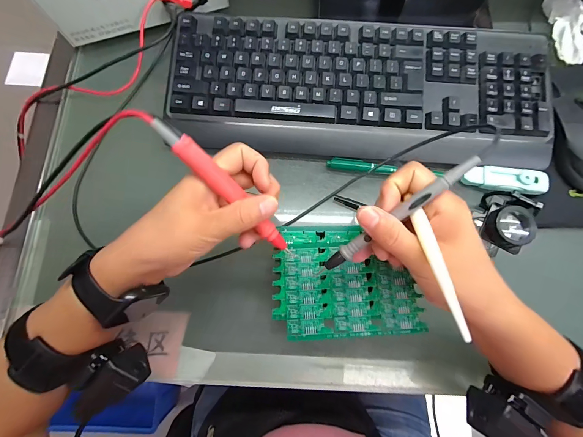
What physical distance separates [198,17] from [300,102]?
0.163 metres

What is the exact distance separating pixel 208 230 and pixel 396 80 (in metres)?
0.270

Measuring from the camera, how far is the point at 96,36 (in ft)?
1.210

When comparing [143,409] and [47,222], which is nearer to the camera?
[47,222]

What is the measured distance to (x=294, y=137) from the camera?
1.274ft

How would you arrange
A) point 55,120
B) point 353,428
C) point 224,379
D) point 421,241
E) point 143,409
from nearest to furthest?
point 421,241, point 224,379, point 55,120, point 353,428, point 143,409

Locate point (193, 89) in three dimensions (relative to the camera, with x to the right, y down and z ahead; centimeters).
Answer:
(-11.1, -14.6, 33.0)

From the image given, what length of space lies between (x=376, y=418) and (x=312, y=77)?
503mm

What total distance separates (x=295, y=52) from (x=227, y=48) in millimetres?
78

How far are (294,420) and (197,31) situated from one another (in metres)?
0.507

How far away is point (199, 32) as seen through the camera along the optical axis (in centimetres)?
34.1

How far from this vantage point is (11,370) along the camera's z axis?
21.5cm

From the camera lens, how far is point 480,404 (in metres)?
0.235

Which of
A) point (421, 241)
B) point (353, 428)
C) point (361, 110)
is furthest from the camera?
point (353, 428)

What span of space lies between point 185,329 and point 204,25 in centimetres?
34.6

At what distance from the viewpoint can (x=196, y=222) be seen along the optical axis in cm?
20.0

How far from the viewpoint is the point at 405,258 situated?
0.198 m

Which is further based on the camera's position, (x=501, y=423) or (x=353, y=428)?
(x=353, y=428)

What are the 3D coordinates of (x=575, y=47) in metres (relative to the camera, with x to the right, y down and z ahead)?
(0.357, -0.214, 0.366)

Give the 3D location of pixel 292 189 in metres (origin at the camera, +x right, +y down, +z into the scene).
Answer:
(0.001, -0.034, 0.333)

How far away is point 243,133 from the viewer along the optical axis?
1.248ft

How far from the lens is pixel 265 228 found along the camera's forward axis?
0.225m

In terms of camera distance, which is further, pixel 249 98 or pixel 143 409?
pixel 143 409
